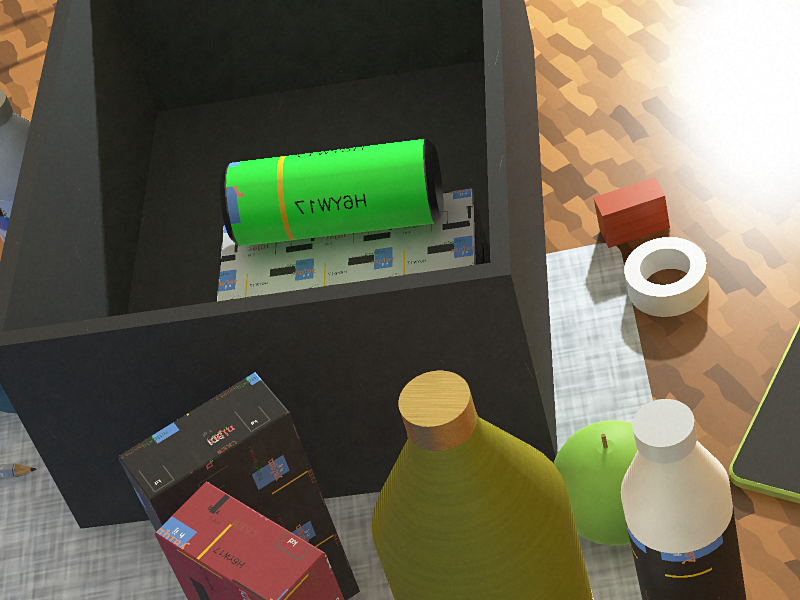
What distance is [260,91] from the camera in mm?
1440

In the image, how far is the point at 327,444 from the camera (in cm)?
112.9

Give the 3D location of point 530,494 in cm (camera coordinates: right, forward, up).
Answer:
(5.5, 81.4, -8.3)

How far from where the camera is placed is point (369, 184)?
117.5cm

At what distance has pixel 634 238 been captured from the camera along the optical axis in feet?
4.134

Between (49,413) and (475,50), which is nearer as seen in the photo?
(49,413)

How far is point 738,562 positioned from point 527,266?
0.742 feet

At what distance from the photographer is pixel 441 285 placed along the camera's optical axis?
103.0 centimetres

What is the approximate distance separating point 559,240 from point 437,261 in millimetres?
123

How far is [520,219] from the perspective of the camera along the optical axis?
44.16 inches

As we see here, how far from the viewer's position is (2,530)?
1.204 m

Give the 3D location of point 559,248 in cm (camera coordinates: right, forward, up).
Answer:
(10.6, 127.1, 3.4)

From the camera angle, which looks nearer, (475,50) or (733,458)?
(733,458)

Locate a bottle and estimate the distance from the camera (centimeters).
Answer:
[679,511], 94.2 centimeters

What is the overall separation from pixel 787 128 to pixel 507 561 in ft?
1.924

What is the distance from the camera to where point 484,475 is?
79.8cm

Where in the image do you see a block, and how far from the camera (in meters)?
[631, 212], 1.243 meters

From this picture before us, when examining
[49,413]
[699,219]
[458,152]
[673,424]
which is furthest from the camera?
[458,152]

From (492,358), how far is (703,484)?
17.3 cm
